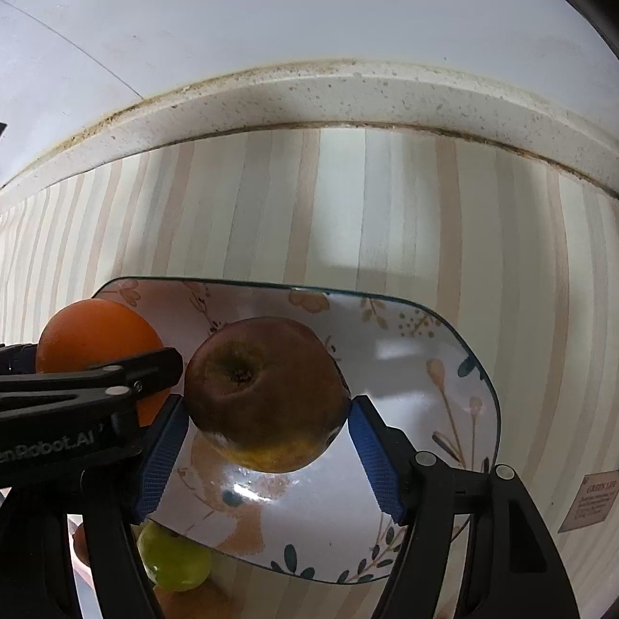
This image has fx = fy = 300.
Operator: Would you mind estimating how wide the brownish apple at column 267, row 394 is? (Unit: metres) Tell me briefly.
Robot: I'd say 0.053 m.
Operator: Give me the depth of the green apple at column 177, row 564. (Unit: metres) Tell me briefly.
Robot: About 0.132 m.
